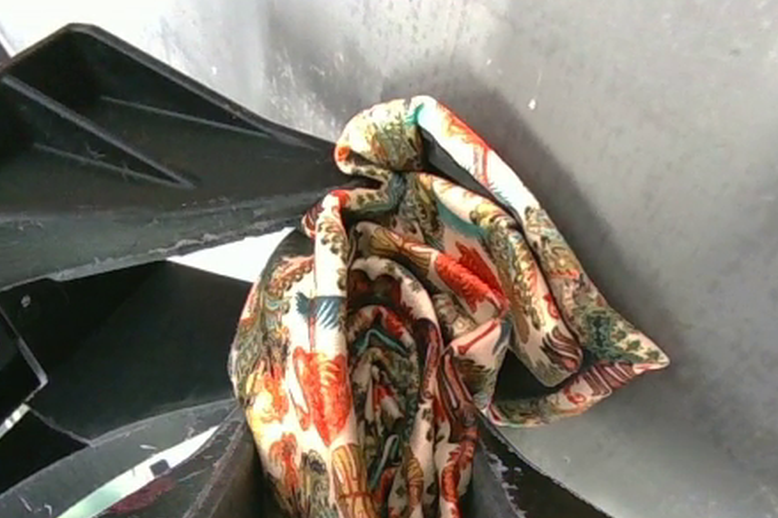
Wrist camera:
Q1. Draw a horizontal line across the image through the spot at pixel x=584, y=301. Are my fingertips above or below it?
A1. In the image, the fingertips are below the spot at pixel x=584, y=301.

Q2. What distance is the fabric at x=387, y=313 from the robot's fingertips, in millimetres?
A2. About 37 mm from the fabric at x=387, y=313.

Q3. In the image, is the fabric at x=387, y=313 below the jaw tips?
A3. No.

